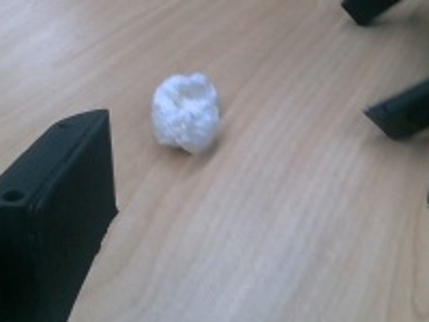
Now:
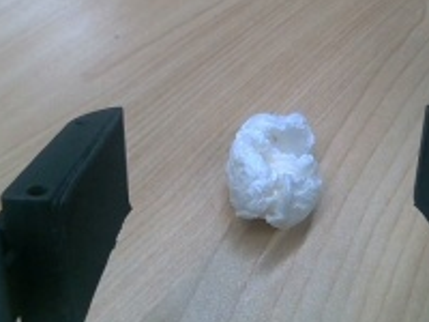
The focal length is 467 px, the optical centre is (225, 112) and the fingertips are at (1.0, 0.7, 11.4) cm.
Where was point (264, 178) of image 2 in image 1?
[174, 114]
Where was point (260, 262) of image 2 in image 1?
[178, 176]
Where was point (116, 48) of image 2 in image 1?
[77, 44]
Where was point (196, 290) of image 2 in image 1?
[131, 198]
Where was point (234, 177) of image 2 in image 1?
[155, 116]
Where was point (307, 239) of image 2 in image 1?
[213, 160]
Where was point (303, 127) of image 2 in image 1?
[204, 82]
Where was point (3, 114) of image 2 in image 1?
out of view
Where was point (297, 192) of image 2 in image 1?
[196, 123]
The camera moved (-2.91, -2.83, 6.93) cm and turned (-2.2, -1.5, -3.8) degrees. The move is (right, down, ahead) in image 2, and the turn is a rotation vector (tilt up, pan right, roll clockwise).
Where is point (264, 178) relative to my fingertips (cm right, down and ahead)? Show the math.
Same point in image 1: (174, 114)
Lens distortion: small
Without the rotation = (174, 114) rotated by (2.2, 1.5, 3.8) degrees = (187, 93)
Parallax in y = 93 − 178 = -85 px
Pixels from centre = 93 − 112 = -19 px
Depth = (focal length × move down − pixels from centre × move ahead) / parallax = (467 × (-2.83) − (-19) × 6.93) / (-85) = (-1321.61 − (-131.67)) / (-85) = -1189.94 / (-85) = 14.0 cm
Right of the camera = (x − centre x) × depth / focal length = (264 − 225) × 14.0 / 467 = 1.2 cm
Down from the camera = (y − centre y) × depth / focal length = (178 − 112) × 14.0 / 467 = 2.0 cm
From the fingertips = (right, down, depth) − fingertips = (1.2, 2.0, 14.0) − (1.0, 0.7, 11.4) = (0.2, 1.3, 2.6) cm
Between the fingers? no
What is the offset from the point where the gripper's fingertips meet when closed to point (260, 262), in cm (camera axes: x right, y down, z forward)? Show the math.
Same point in image 1: (178, 176)
Lens distortion: small
Without the rotation = (178, 176) rotated by (2.2, 1.5, 3.8) degrees = (187, 155)
Parallax in y = 155 − 262 = -107 px
Pixels from centre = 155 − 112 = 43 px
Depth = (focal length × move down − pixels from centre × move ahead) / parallax = (467 × (-2.83) − 43 × 6.93) / (-107) = (-1321.61 − 297.99) / (-107) = -1619.6 / (-107) = 15.1 cm
Right of the camera = (x − centre x) × depth / focal length = (260 − 225) × 15.1 / 467 = 1.1 cm
Down from the camera = (y − centre y) × depth / focal length = (262 − 112) × 15.1 / 467 = 4.9 cm
From the fingertips = (right, down, depth) − fingertips = (1.1, 4.9, 15.1) − (1.0, 0.7, 11.4) = (0.1, 4.2, 3.7) cm
Between the fingers? no
